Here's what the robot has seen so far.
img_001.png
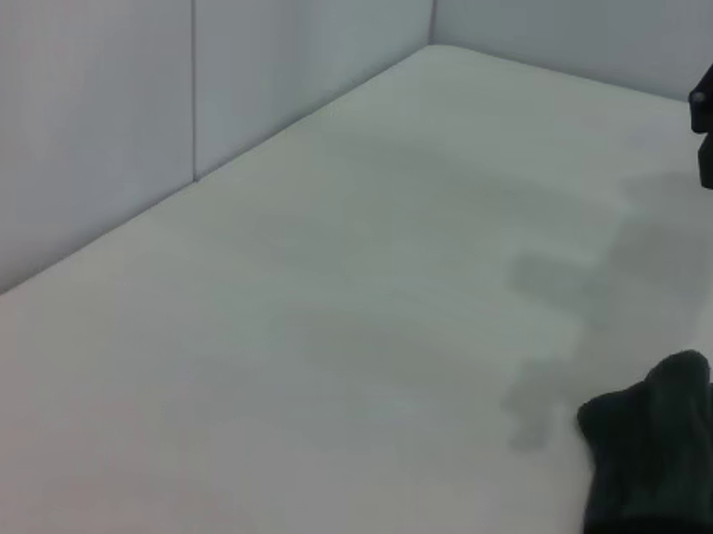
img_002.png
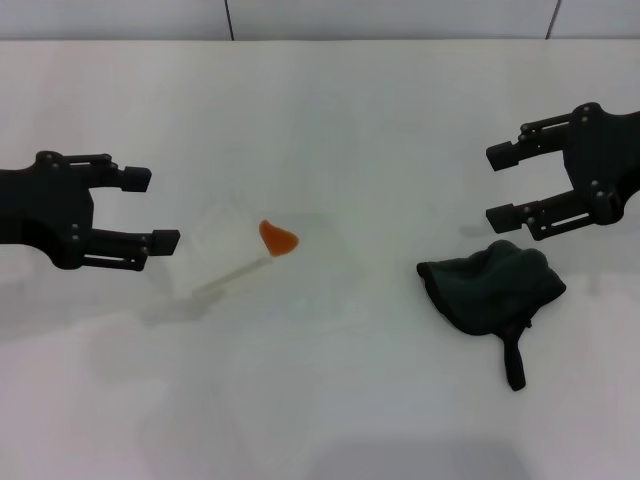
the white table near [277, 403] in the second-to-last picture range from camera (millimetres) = 507
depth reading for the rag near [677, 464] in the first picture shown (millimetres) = 445
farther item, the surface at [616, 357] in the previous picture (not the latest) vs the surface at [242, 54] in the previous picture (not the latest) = surface at [242, 54] in the previous picture (not the latest)
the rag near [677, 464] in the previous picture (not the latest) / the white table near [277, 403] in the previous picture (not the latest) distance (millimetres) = 190
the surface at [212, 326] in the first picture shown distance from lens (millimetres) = 559
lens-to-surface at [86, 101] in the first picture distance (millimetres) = 581
